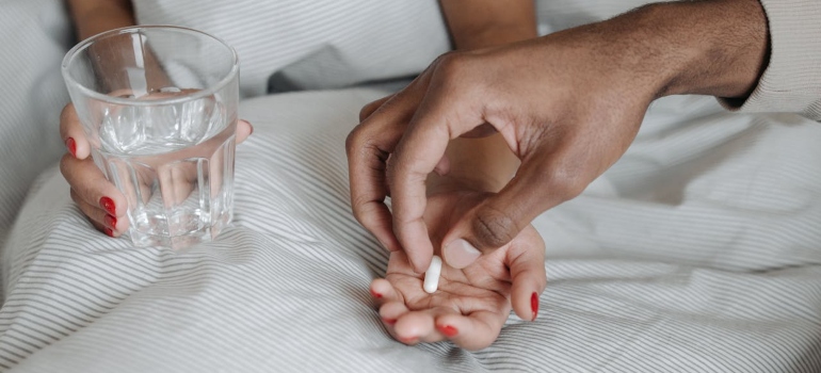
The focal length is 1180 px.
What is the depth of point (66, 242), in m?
0.552
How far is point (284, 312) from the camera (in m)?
0.515
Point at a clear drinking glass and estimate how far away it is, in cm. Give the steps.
Pixel: (160, 127)
Edge pixels: (130, 29), (196, 242)
Size in the image = √((196 − 130)² + (242 − 29)²) = 223 px
True size ≈ 10.4 cm
Depth = focal length × true size / size in the image = 1180 × 10.4 / 223 = 55.0 cm
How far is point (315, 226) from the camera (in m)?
0.584
